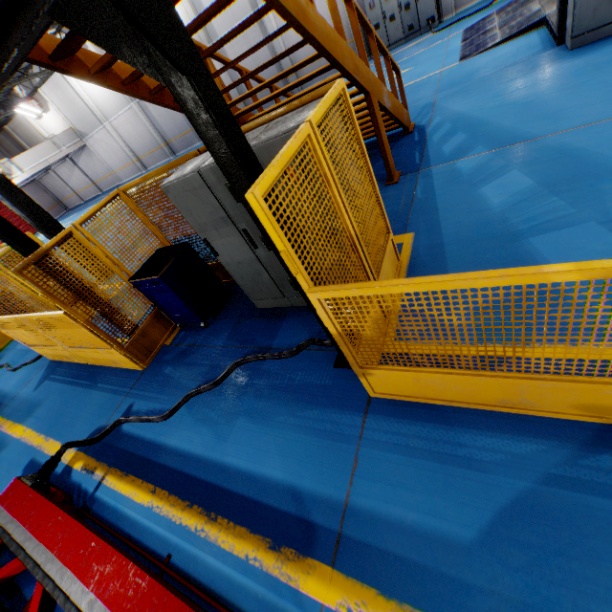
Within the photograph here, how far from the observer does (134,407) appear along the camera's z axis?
4.61 metres

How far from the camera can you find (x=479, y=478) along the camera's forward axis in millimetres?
2230

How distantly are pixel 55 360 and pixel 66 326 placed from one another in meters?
3.25

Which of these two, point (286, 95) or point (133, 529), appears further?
point (286, 95)

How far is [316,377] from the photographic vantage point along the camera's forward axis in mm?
3496

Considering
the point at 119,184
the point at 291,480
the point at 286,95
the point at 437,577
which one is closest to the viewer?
the point at 437,577

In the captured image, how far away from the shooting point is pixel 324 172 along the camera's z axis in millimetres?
2432

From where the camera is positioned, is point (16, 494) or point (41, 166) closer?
point (16, 494)

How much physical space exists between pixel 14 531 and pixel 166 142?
2620cm

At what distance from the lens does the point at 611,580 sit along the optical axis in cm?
168

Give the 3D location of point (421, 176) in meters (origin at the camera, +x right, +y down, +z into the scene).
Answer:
(2.07, -2.33, 5.49)

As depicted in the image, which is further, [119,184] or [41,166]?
[119,184]

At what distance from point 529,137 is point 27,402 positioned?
34.5 ft

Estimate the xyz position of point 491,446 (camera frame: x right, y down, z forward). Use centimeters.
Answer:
(141, 107, 233)

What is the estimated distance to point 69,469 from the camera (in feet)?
14.1

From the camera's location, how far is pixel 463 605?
1854mm

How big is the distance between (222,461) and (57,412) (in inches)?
165

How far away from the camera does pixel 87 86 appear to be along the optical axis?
22.1 metres

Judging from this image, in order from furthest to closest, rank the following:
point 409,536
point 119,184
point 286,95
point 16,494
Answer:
point 119,184 > point 286,95 > point 16,494 > point 409,536

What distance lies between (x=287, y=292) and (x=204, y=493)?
254cm

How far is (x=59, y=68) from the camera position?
10.3 ft

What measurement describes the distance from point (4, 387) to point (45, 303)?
7.59 ft

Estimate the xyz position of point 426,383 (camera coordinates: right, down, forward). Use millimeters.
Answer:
(1005, 653, 2562)
